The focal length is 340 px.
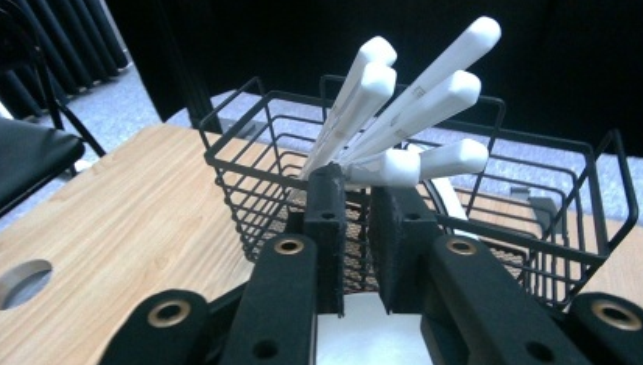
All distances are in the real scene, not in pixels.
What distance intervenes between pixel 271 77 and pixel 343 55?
0.342 metres

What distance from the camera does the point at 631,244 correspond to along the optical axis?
0.936 feet

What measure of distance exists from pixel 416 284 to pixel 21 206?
170.0 centimetres

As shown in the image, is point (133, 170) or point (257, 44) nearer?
point (133, 170)

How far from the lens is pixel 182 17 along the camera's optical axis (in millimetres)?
1200

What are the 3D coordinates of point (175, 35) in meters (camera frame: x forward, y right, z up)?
(1.192, -0.516, 0.520)

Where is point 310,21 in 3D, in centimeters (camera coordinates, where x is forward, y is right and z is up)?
(114.0, -3.7, 54.4)

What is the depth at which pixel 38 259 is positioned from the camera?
32.0 centimetres

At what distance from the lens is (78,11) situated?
1823 millimetres

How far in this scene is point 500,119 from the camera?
19.0 centimetres

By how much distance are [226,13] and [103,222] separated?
44.99 inches

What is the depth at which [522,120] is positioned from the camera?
1.059m

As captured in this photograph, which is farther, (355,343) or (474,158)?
(355,343)

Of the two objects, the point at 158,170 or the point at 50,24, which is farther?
the point at 50,24

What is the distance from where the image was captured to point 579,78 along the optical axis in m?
0.924

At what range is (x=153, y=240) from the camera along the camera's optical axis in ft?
1.069

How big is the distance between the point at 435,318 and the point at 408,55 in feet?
3.666
